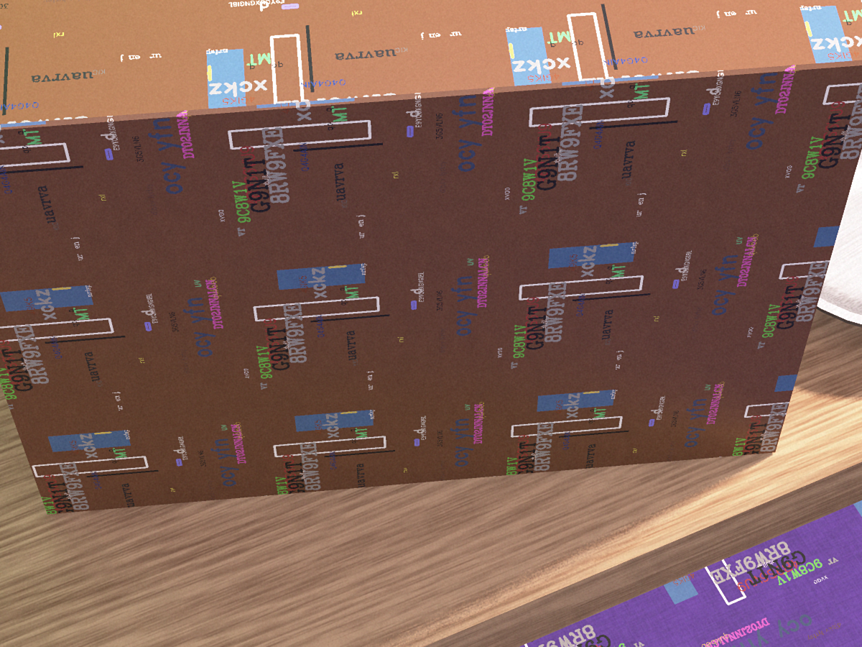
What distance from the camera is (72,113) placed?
0.382 metres

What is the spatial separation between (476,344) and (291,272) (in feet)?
0.185

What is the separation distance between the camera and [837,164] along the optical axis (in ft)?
1.366

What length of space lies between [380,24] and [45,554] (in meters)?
0.190

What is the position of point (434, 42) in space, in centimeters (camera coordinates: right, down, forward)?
(0.1, -5.9, 39.3)

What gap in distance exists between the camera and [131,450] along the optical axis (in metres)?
0.487

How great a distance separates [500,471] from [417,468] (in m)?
0.023

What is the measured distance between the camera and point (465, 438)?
498mm

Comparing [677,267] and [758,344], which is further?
[758,344]

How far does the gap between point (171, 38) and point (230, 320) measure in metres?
0.078

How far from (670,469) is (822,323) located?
69mm

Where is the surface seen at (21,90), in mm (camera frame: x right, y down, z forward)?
(-85, -48, 386)

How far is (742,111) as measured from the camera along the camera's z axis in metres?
0.398

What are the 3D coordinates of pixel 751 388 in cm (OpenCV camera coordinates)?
(8.4, 1.7, 49.1)

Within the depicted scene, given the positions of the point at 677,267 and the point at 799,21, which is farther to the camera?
the point at 677,267

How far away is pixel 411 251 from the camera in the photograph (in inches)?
16.84

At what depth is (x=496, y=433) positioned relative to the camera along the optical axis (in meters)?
0.497

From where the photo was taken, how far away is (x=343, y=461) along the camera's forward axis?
1.645 feet

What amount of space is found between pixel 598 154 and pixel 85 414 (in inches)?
5.99

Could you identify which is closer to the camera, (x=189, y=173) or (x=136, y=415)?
(x=189, y=173)

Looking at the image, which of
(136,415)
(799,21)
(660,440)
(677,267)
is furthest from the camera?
(660,440)

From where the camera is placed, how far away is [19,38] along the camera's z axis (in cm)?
39.4

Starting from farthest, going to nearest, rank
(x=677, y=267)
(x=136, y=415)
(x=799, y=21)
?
(x=136, y=415)
(x=677, y=267)
(x=799, y=21)
